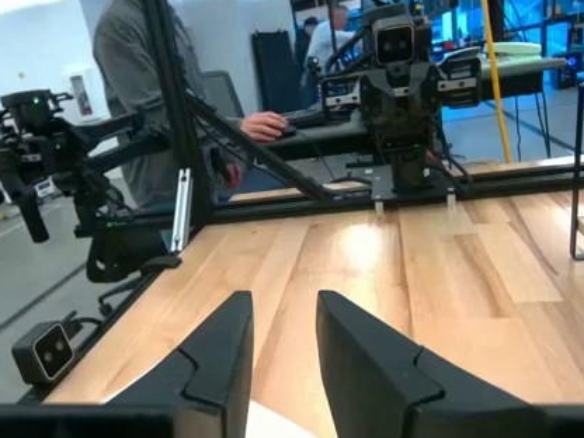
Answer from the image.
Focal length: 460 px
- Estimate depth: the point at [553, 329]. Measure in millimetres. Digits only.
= 403
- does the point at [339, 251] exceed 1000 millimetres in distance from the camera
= No.
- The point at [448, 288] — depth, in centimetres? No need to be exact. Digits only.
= 49
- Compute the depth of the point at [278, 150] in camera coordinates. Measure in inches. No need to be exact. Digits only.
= 47
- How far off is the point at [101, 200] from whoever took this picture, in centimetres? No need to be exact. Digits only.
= 87
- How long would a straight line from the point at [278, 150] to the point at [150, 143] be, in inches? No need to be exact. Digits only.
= 15
